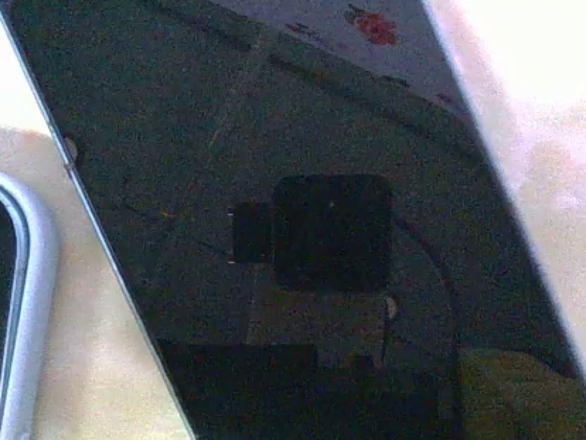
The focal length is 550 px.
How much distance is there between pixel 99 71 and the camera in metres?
0.103

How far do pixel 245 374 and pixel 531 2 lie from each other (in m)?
0.090

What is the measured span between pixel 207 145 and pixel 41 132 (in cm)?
3.7

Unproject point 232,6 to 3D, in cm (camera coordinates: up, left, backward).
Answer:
(3.8, 1.1, -10.2)

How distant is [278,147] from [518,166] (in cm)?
4.7

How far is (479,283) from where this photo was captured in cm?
9.9

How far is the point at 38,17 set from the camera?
103mm

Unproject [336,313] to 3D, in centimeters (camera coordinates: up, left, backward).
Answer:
(-1.7, -0.8, -10.0)

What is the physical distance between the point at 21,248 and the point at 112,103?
3.1cm

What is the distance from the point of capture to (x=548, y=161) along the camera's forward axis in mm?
110

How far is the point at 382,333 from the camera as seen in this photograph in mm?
100

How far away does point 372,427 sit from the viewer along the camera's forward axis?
9.9 centimetres

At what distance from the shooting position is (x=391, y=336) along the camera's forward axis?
0.099 m

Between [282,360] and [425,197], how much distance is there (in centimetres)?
3.9

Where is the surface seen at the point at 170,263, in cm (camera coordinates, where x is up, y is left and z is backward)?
(-0.8, 2.3, -10.1)

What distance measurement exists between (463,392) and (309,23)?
0.072m

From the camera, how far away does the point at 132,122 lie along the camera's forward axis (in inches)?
4.03

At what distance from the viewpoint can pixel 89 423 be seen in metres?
0.109
